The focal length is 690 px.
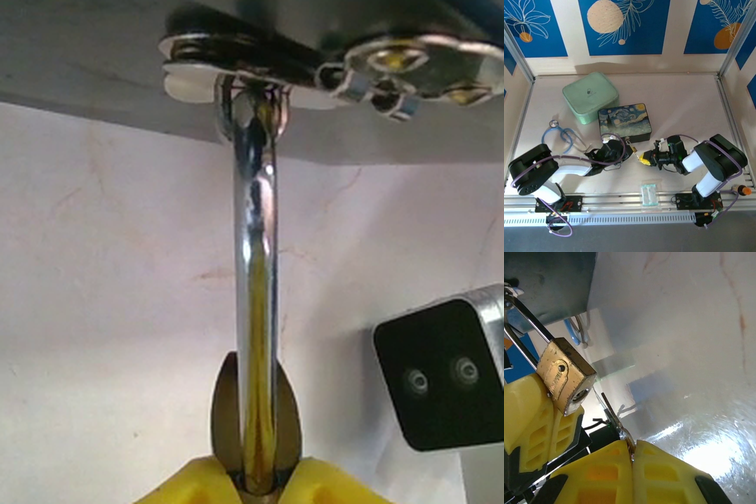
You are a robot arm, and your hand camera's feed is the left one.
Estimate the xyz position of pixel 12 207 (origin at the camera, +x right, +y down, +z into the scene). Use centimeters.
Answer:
(-4.1, -0.8, 11.6)

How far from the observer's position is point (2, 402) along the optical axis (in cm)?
11.7

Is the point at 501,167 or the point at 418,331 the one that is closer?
the point at 418,331

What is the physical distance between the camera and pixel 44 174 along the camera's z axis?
12.0cm

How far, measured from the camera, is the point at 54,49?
0.072 metres

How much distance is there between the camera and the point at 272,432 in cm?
8.4

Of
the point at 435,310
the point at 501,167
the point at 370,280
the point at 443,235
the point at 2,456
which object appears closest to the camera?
the point at 2,456

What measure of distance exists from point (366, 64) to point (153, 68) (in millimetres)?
27

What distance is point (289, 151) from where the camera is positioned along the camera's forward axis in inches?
6.44

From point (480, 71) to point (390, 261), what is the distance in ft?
0.561

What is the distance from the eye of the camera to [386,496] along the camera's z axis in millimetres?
241

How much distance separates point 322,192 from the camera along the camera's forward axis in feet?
0.634

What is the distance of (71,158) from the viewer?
125 millimetres

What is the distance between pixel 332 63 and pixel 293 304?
0.124 meters

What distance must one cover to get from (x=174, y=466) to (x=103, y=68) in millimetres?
100

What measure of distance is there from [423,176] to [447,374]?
3.22 inches

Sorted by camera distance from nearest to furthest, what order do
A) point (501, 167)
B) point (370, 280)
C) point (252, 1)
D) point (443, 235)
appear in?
point (252, 1) → point (370, 280) → point (443, 235) → point (501, 167)

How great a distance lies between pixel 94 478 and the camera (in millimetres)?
134

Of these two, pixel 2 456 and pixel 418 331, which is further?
pixel 418 331

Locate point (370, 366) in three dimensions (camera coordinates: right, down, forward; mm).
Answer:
(39, 37, 224)

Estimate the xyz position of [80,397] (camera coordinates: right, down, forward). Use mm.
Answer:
(-33, 28, 130)

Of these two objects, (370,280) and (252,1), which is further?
(370,280)
